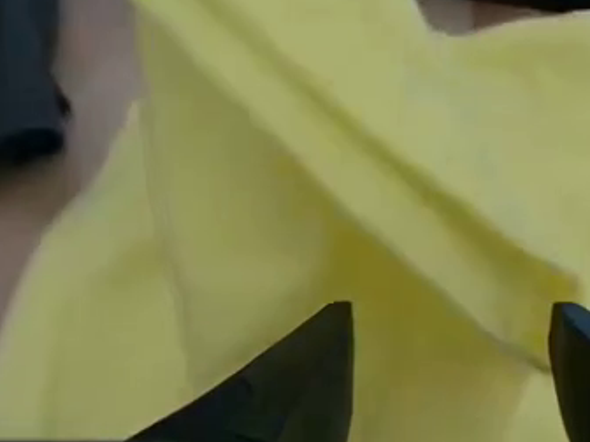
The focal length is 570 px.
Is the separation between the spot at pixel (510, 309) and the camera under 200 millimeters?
yep
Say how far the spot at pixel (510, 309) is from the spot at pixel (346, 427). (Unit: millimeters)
about 39 millimeters
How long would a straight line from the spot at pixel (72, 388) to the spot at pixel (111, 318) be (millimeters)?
about 25 millimeters
